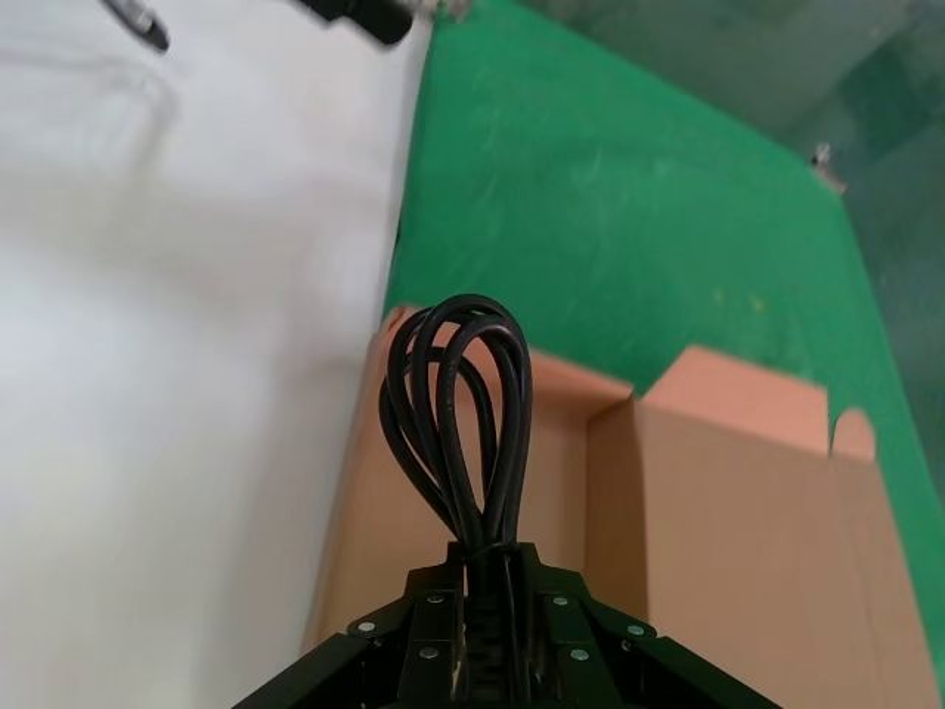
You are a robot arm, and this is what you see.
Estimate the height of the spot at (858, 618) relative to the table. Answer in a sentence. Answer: Its height is 7.2 cm.
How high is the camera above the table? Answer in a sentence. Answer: The camera is at 34.1 cm.
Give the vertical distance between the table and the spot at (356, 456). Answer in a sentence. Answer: It's 1.7 cm up.
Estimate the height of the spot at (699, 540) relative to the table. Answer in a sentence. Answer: Its height is 5.6 cm.
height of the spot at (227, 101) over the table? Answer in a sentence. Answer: It's 0.0 cm up.
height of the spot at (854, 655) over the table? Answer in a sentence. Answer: Its height is 7.2 cm.
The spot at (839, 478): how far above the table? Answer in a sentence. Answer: It's 7.3 cm up.
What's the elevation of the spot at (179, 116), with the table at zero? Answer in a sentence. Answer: It's 0.0 cm up.
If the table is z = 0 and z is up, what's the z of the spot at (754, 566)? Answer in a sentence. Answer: Its height is 6.2 cm.
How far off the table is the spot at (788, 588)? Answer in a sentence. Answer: It's 6.5 cm up.
